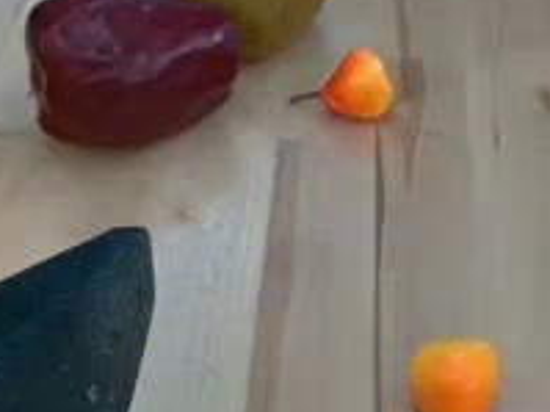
1. Would you say pixel (x=310, y=78) or pixel (x=192, y=239) is farther from the camera? Answer in JSON.
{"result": "pixel (x=310, y=78)"}
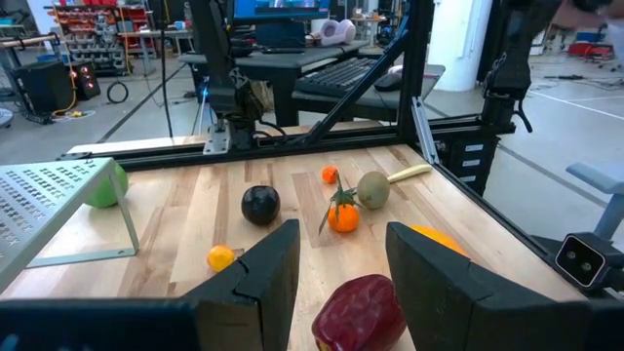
2. Would you say pixel (x=321, y=70) or pixel (x=120, y=128) is farther from the camera? Answer in JSON.
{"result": "pixel (x=120, y=128)"}
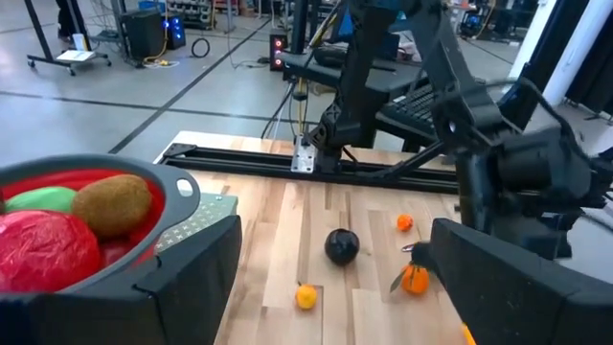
3. Would you say pixel (x=40, y=36) or pixel (x=453, y=54) is farther from the camera? Answer in JSON.
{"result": "pixel (x=40, y=36)"}
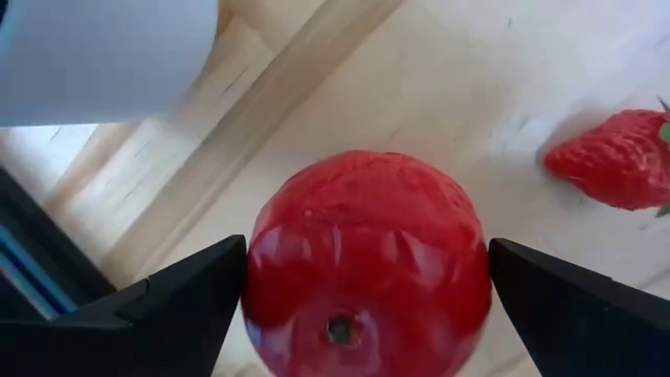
4. Would you say pixel (x=125, y=154) or pixel (x=615, y=214) is farther from the camera? Answer in JSON.
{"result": "pixel (x=125, y=154)"}
